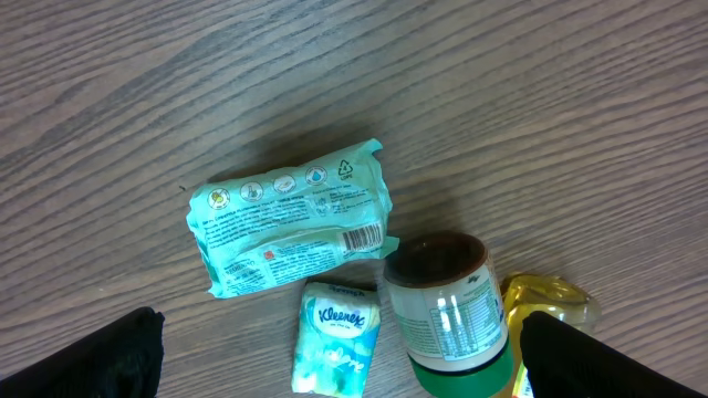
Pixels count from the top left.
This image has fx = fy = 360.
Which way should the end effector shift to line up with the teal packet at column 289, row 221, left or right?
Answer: Left.
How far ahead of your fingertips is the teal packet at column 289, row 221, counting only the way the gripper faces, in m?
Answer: 0.119 metres.
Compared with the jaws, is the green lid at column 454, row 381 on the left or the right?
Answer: Right.
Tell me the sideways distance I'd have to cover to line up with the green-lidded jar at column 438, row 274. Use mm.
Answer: 49 millimetres to the right.
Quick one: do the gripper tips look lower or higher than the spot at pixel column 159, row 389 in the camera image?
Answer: Higher.
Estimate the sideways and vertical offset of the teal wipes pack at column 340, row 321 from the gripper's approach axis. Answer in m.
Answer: 0.008 metres to the left, 0.098 metres down.
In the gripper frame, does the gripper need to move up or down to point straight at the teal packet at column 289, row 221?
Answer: Down.
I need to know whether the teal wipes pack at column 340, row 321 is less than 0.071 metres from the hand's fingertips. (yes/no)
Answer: No.
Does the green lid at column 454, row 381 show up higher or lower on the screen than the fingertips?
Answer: Lower.
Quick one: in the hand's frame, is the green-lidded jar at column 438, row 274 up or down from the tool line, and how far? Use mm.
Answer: 52 millimetres down.
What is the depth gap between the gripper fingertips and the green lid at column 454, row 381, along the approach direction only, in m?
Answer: 0.074 metres.
